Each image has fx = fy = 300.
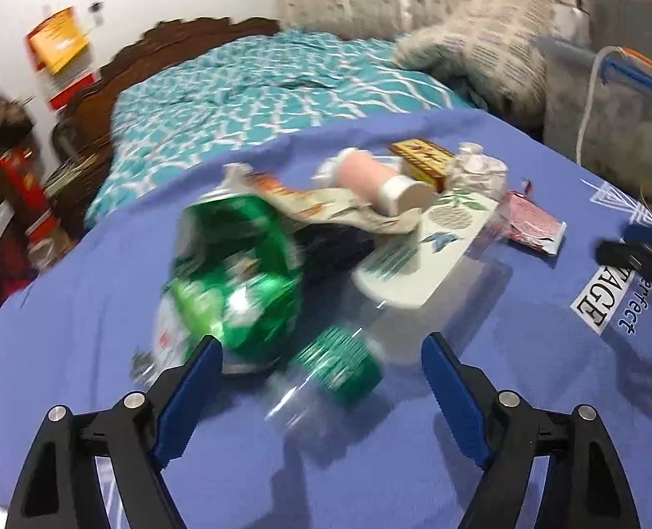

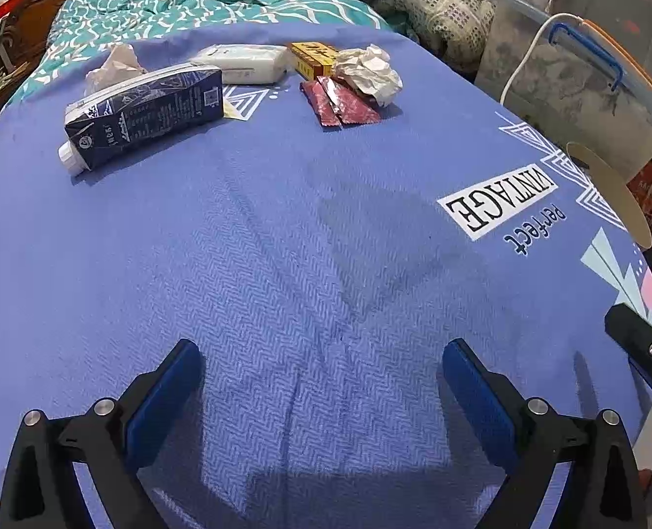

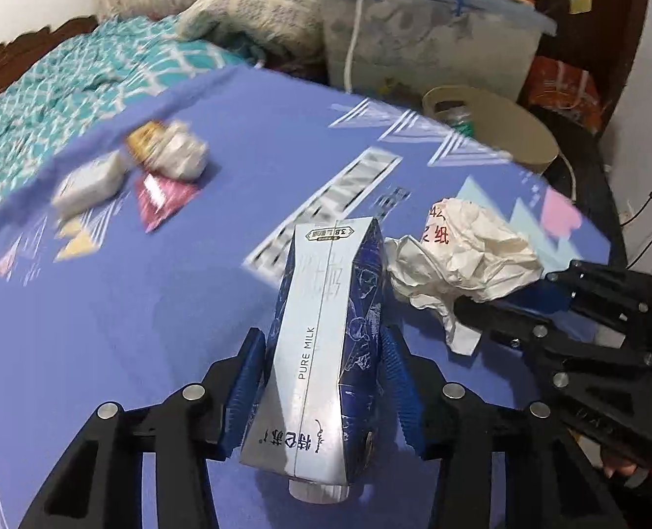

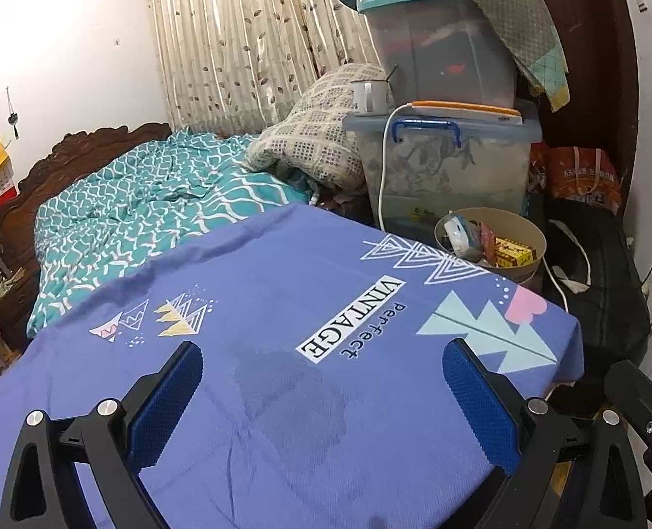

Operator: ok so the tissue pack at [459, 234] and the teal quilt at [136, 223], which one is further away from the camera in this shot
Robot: The teal quilt.
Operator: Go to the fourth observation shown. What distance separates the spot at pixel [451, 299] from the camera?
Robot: About 0.351 metres.
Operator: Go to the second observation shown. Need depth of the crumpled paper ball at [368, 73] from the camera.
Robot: About 0.218 metres.
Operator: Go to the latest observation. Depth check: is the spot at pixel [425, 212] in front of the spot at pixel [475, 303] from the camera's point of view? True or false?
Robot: False.
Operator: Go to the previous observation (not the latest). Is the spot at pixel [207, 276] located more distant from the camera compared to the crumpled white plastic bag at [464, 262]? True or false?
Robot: True.
